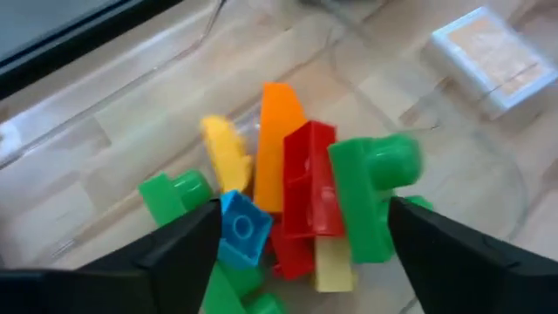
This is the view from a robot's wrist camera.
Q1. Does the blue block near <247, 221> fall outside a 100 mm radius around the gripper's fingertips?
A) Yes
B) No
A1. B)

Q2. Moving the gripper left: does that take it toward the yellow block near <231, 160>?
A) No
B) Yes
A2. B)

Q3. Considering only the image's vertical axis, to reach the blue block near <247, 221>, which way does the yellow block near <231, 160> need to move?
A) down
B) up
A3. A)

